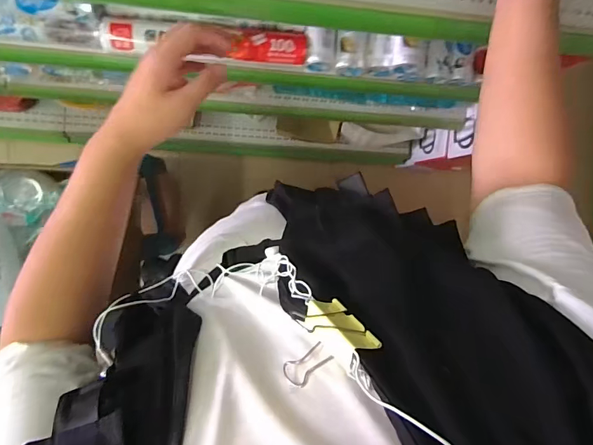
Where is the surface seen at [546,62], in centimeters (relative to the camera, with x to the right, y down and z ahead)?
(25.9, -16.6, 41.2)

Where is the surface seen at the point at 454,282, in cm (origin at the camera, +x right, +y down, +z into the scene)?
(10.9, 4.1, 27.3)

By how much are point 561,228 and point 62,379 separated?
472mm

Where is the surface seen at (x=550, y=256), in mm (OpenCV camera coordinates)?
(198, 26, 310)

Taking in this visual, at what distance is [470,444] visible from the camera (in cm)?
19.6

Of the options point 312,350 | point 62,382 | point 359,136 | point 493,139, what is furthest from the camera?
point 359,136

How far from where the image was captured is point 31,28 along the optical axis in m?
0.682

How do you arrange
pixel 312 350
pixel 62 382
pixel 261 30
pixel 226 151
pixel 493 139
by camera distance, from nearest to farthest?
pixel 312 350 → pixel 62 382 → pixel 493 139 → pixel 261 30 → pixel 226 151

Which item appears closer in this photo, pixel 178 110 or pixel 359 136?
pixel 178 110

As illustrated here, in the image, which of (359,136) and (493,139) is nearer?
(493,139)

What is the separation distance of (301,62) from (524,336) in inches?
25.91

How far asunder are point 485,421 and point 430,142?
133.6 centimetres

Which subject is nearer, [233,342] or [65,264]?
[233,342]

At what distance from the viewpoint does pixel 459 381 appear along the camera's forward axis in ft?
0.723

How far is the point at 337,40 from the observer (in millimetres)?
752

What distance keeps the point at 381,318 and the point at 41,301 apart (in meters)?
0.328

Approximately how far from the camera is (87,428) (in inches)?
9.97

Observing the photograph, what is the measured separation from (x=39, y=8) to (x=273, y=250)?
0.604m

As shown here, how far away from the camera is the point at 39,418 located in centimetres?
34.3

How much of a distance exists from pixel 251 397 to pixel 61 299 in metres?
0.254

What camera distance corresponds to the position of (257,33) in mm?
723

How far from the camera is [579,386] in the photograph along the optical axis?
20.4 centimetres

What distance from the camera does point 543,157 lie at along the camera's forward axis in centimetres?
40.6
